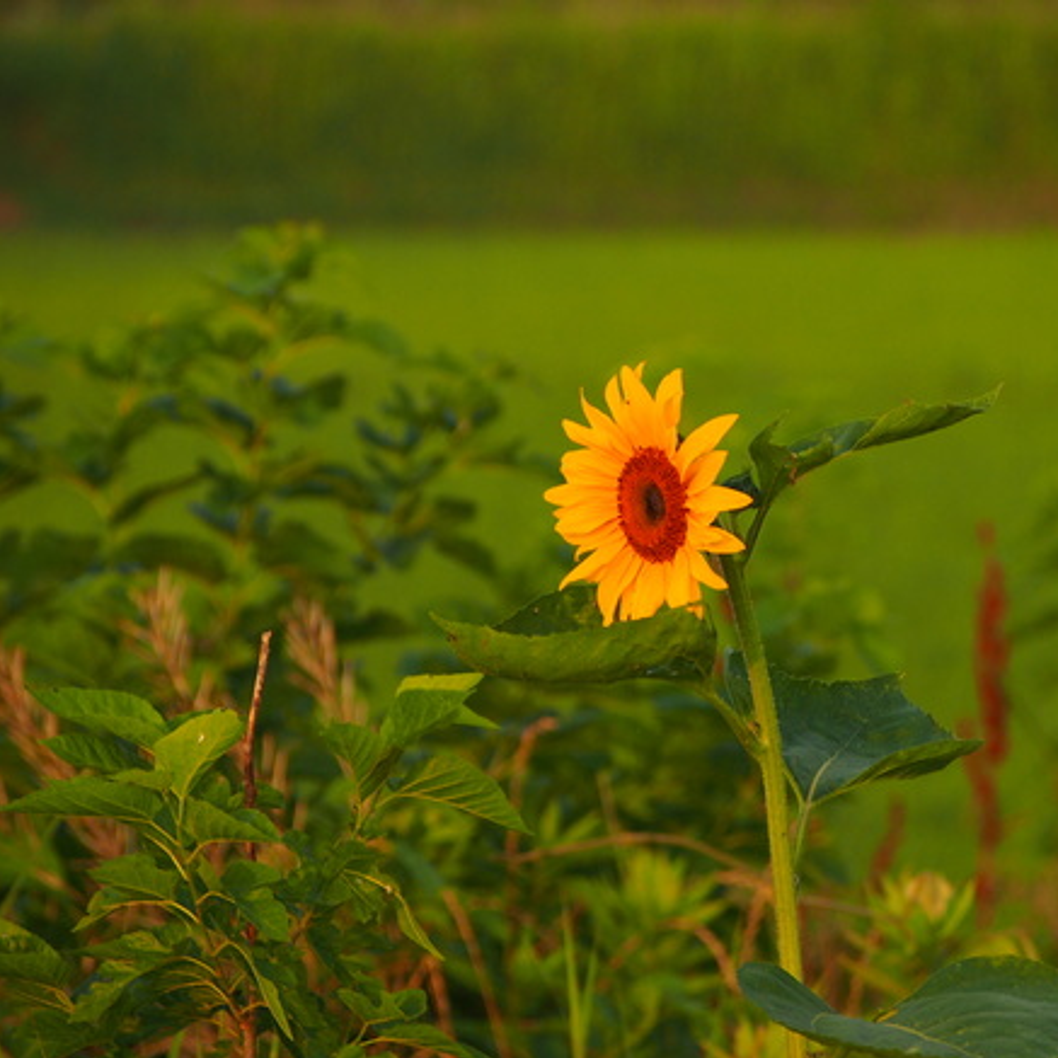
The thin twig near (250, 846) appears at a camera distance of 51.8 inches.
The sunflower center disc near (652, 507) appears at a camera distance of 48.4 inches.
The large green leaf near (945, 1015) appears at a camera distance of 47.2 inches.
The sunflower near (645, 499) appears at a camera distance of 48.4 inches.
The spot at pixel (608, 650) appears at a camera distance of 45.7 inches.
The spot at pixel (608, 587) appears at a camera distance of 49.2 inches.
